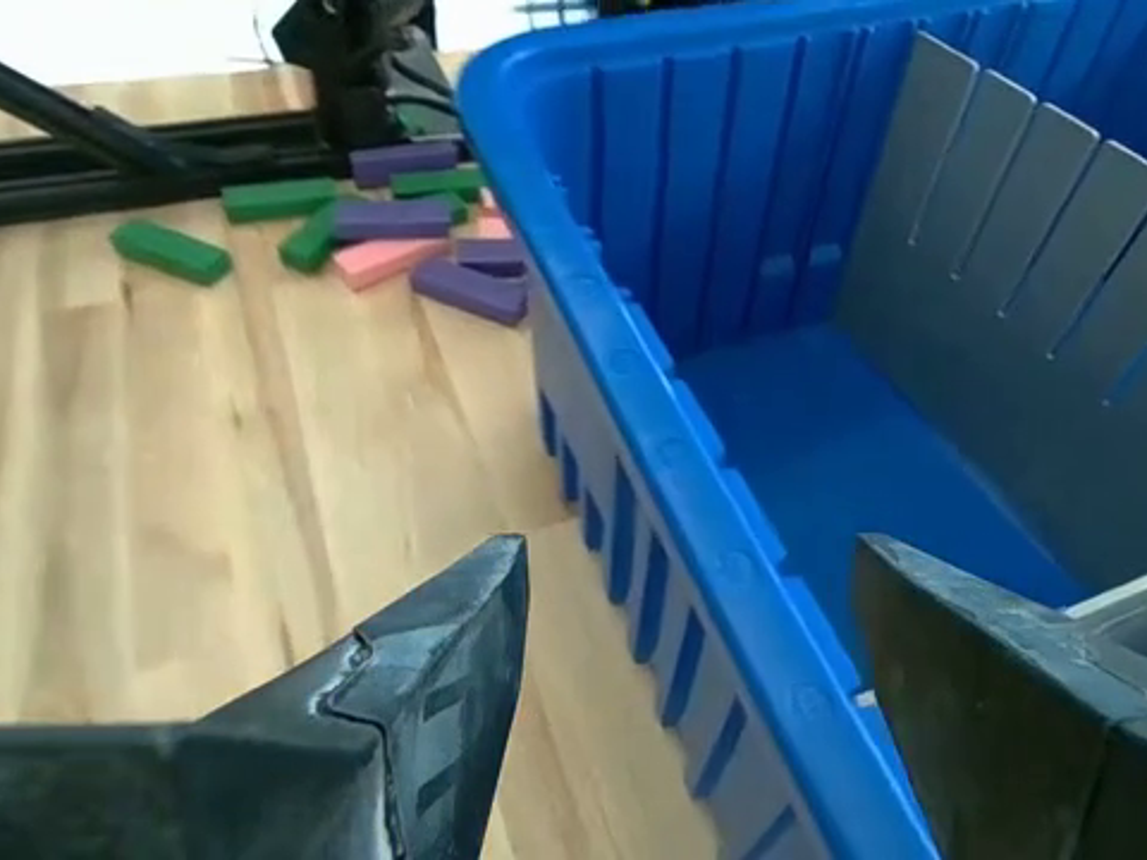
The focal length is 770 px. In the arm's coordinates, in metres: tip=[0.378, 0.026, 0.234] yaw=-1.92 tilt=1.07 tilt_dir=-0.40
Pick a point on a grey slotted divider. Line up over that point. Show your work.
Grey slotted divider: at (1066, 297)
Where the gripper would land: below the picture
Offset right in the picture ~ 0.195 m
Offset up in the picture ~ 0.212 m
Picture right, in the arm's axes = (cos(yaw), sin(yaw)) = (cos(-1.92), sin(-1.92)) = (-0.342, -0.940)
Picture up, in the arm's axes = (-sin(yaw), cos(yaw)) = (0.940, -0.342)
Move = offset right * picture right + offset up * picture up = 0.195 * (-0.342, -0.940) + 0.212 * (0.940, -0.342) = (0.133, -0.256) m
New position = tip + move = (0.378, 0.026) + (0.133, -0.256) = (0.511, -0.230) m
Length of the move = sqrt(0.133**2 + (-0.256)**2) = 0.288 m
Already lined up (within 0.02 m)? 0.288 >= 0.02, so no
